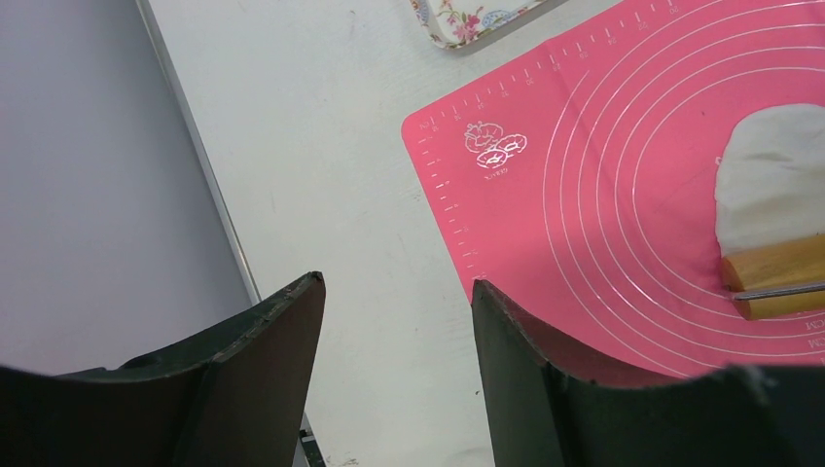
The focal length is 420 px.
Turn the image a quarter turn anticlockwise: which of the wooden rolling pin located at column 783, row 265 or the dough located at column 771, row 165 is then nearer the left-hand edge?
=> the dough
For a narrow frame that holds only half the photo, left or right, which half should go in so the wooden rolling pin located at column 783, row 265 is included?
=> right
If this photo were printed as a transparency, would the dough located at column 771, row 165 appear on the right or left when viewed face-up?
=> right
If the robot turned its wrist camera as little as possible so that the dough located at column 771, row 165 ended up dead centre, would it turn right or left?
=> right
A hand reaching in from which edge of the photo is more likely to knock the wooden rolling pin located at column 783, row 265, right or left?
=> right
